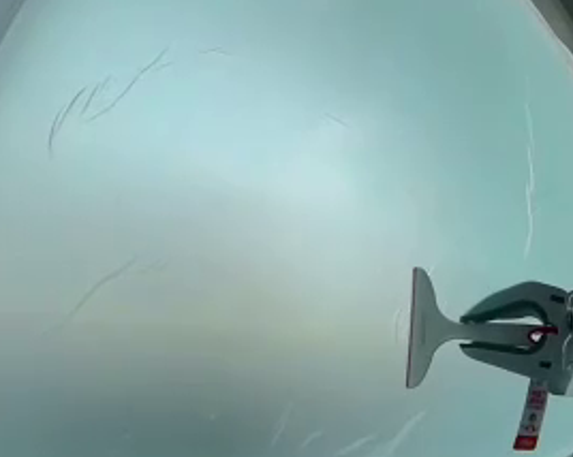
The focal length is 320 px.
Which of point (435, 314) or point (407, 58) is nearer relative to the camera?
point (435, 314)

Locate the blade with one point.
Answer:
(422, 332)

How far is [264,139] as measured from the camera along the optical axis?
345mm

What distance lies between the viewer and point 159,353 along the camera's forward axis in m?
0.276

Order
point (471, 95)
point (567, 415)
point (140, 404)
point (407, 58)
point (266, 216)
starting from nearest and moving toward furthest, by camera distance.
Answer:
point (140, 404) < point (266, 216) < point (407, 58) < point (471, 95) < point (567, 415)

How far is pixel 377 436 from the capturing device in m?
0.347

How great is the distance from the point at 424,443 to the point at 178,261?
420 millimetres

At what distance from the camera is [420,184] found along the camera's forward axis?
42.2cm

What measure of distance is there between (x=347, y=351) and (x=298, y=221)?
0.512 ft

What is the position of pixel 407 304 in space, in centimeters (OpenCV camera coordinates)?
(15.4, 9.3, 39.1)

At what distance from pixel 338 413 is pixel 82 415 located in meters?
0.267

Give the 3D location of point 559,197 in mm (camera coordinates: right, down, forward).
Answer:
(611, -122, 612)

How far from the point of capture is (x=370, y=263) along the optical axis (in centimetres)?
37.6

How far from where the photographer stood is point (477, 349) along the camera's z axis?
0.920 ft

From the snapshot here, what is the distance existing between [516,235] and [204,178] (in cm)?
53.1

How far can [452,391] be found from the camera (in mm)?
409

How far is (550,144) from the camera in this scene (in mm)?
614

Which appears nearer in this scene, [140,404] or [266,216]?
[140,404]
